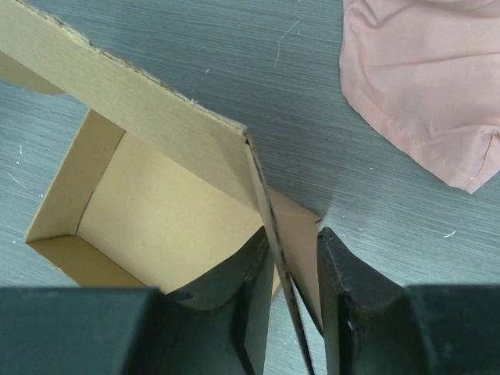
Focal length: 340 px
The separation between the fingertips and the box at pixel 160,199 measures 291 mm.
